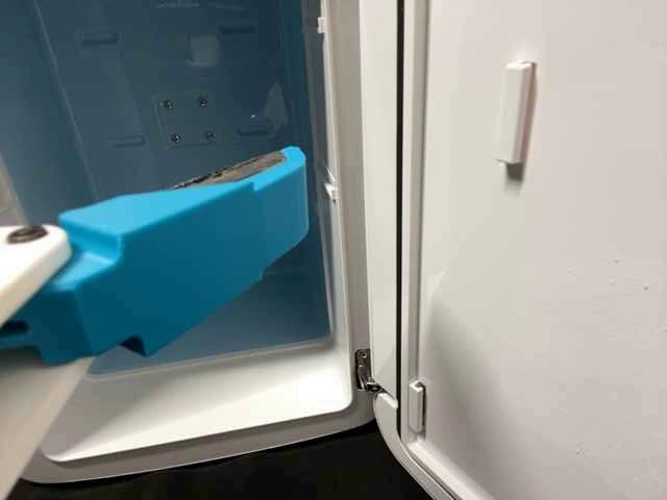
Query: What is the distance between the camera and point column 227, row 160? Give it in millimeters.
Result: 444mm
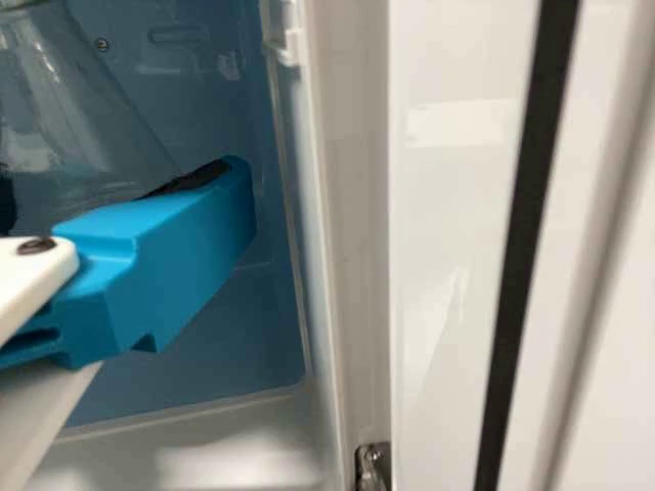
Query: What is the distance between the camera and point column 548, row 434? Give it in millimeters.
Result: 74mm
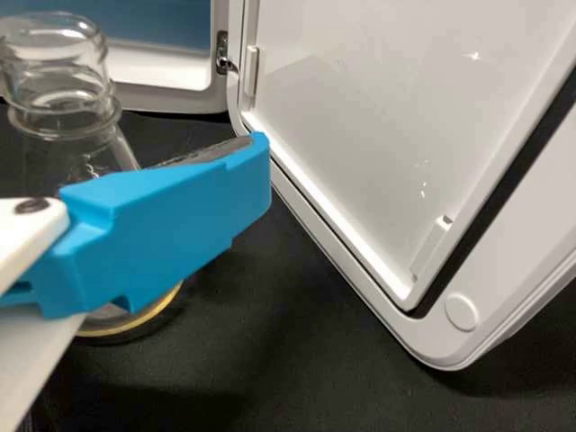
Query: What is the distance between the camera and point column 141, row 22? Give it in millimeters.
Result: 397mm
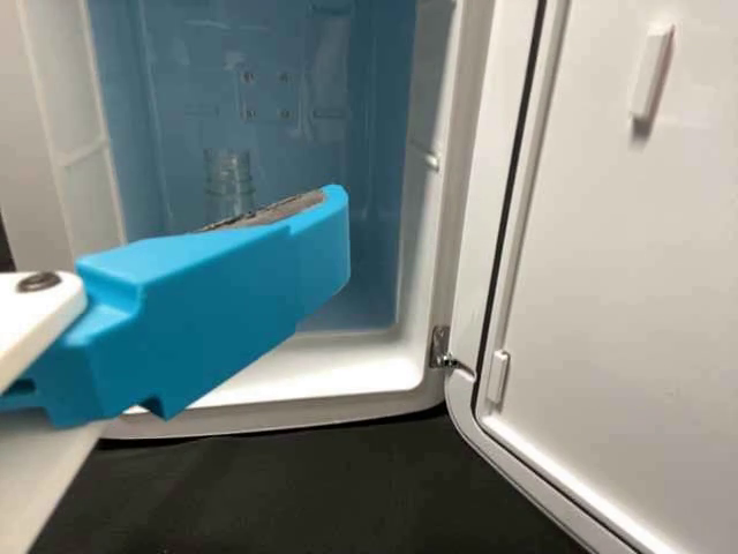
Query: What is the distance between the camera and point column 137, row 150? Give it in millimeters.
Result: 378mm
